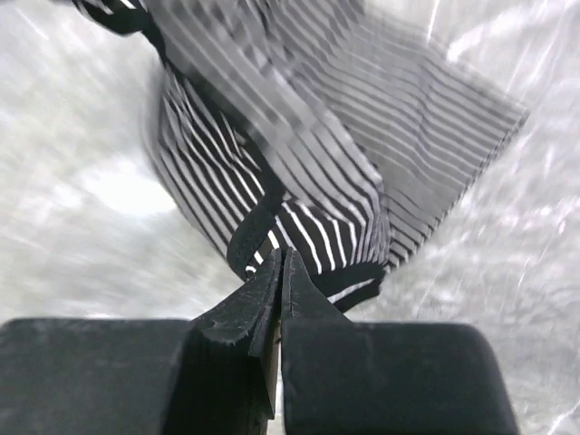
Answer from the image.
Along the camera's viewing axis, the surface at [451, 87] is three hundred thirty millimetres out.
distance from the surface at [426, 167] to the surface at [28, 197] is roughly three hundred sixty-eight millimetres
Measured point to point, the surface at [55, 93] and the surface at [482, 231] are four hundred seventeen millimetres apart.
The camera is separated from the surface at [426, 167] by three hundred twenty-three millimetres.
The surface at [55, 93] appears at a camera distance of three hundred thirty-six millimetres.
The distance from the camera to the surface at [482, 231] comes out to three hundred sixteen millimetres.
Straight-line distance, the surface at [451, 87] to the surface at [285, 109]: one hundred fifty-seven millimetres.
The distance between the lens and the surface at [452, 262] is three hundred fourteen millimetres.
